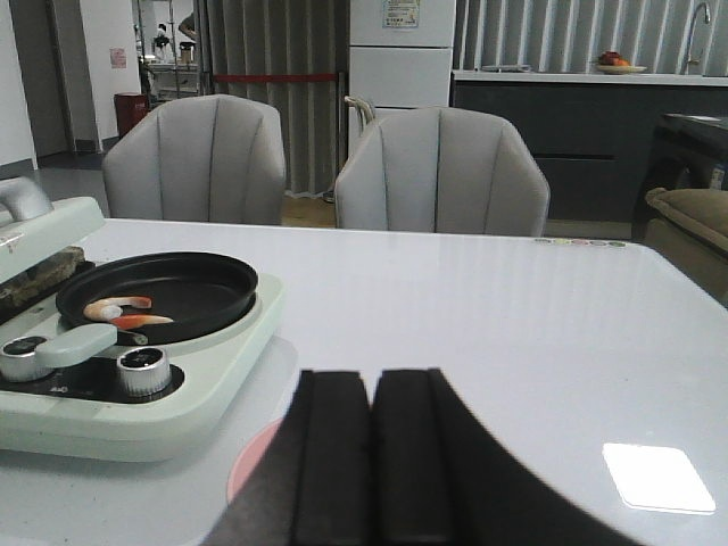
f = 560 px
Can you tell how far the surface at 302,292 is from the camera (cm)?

69.5

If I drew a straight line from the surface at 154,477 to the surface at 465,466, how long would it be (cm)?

36.2

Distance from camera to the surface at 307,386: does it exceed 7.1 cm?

yes

